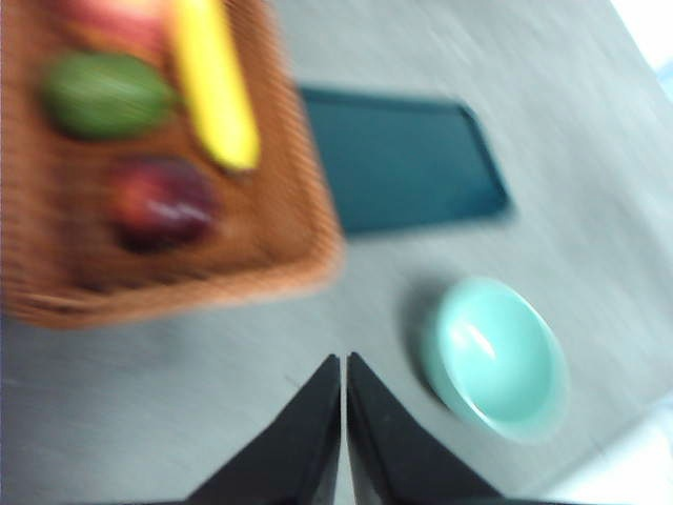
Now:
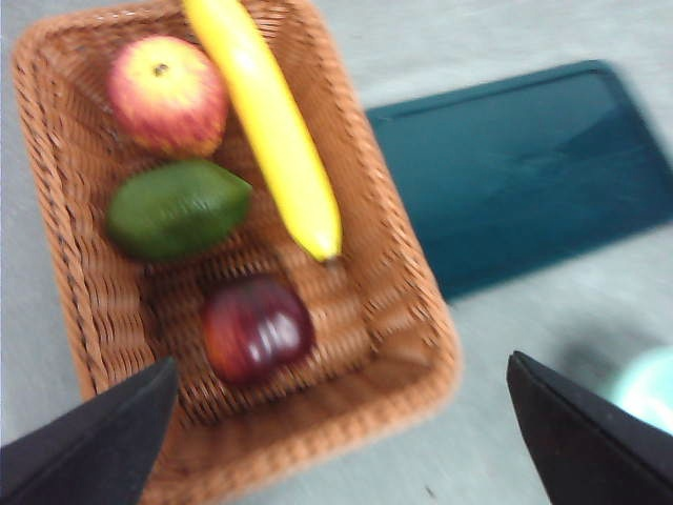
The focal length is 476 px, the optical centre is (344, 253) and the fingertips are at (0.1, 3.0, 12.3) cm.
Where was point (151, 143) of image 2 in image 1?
[91, 32]
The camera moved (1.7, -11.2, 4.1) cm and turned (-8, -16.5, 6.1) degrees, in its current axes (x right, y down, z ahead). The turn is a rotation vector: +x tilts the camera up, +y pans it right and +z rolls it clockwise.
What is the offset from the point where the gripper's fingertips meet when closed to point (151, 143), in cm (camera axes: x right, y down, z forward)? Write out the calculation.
Match in image 1: (91, 32)
Lens distortion: small
With the camera's turn undone = (91, 32) rotated by (8, 16.5, -6.1) degrees = (212, -4)
Disparity in y = -4 − 143 = -147 px
Pixels from centre = -4 − 253 = -257 px
Depth = (focal length × move down − pixels from centre × move ahead) ÷ disparity = (476 × (-11.2) − (-257) × 4.1) ÷ (-147) = (-5331.2 − (-1053.7)) ÷ (-147) = -4277.5 ÷ (-147) = 29.1 cm
Right of the camera = (x − centre x) × depth ÷ focal length = (151 − 344) × 29.1 ÷ 476 = -11.8 cm
Down from the camera = (y − centre y) × depth ÷ focal length = (143 − 253) × 29.1 ÷ 476 = -6.7 cm
From the fingertips = (right, down, depth) − fingertips = (-11.8, -6.7, 29.1) − (0.1, 3.0, 12.3) = (-11.9, -9.7, 16.8) cm
Between the fingers? no
